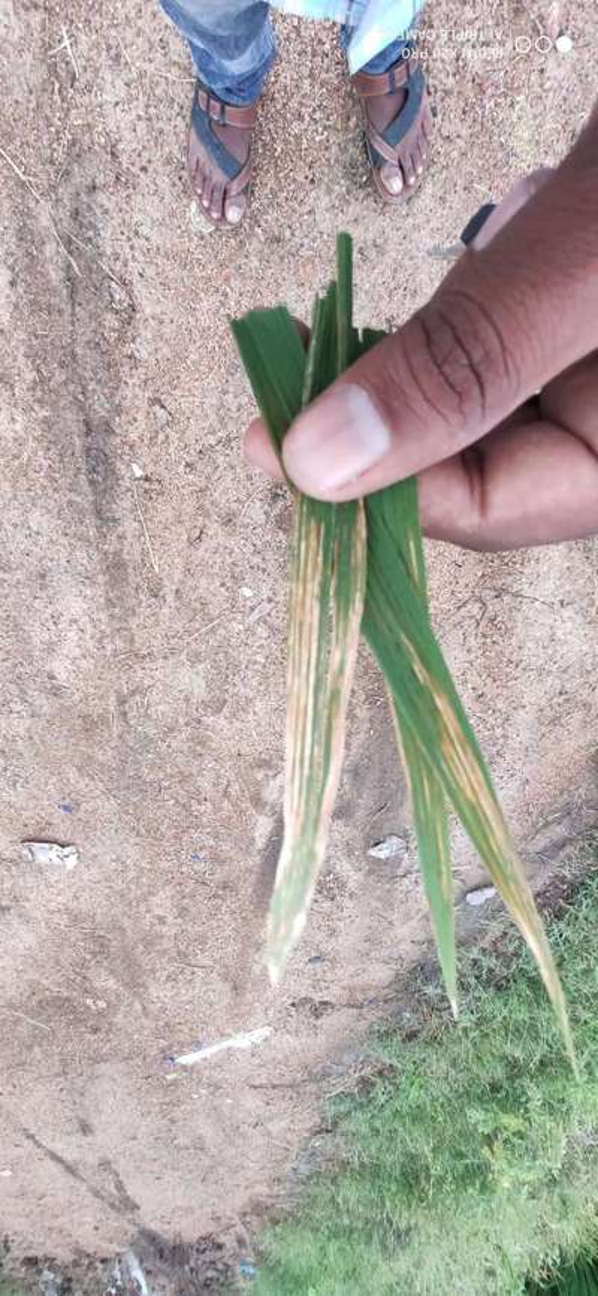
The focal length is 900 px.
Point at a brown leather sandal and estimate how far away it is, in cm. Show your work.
Location: (399, 126)
Endpoints: (395, 205), (401, 59)
Size in pixels = √((401 − 395)² + (205 − 59)²) = 146 px
True size ≈ 20.0 cm
Depth = focal length × true size / size in pixels = 900 × 20.0 / 146 = 123.3 cm
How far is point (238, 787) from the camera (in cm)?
153.5
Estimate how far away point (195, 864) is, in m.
1.589
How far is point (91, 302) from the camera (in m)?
1.275
